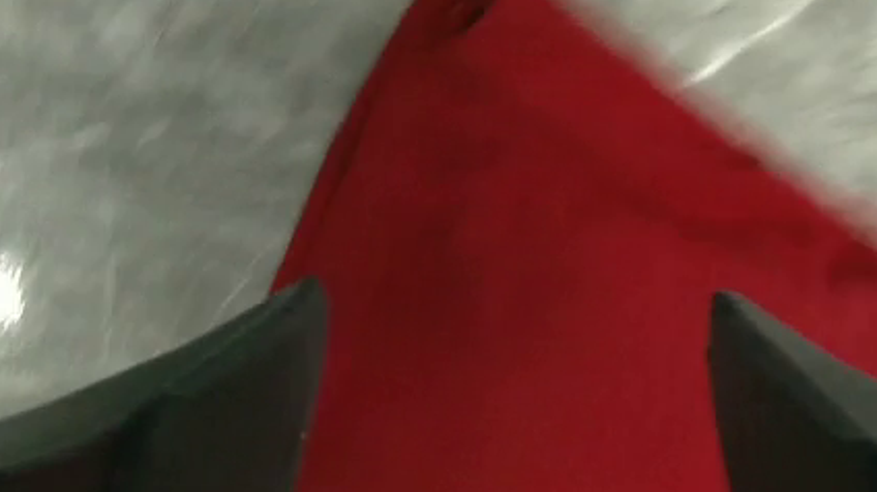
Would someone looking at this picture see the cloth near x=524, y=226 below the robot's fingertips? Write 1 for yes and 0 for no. 0
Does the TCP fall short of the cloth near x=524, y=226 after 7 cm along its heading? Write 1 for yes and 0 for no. 1
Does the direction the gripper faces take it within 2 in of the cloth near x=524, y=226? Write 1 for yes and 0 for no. 0
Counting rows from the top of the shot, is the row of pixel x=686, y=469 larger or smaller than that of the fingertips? larger
